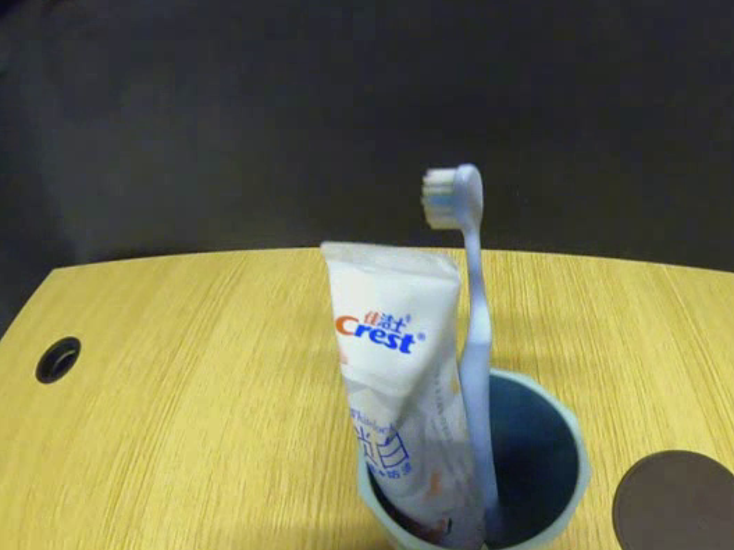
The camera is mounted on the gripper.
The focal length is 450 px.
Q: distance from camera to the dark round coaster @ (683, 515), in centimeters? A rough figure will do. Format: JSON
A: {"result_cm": 18}
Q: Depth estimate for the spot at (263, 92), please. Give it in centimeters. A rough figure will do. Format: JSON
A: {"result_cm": 30}
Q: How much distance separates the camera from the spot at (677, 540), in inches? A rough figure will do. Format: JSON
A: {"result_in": 7}
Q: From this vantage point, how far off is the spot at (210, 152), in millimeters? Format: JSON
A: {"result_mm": 344}
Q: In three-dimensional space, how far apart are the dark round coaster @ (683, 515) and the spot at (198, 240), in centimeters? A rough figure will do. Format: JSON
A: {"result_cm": 48}
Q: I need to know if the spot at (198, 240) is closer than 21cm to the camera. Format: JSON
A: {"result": false}
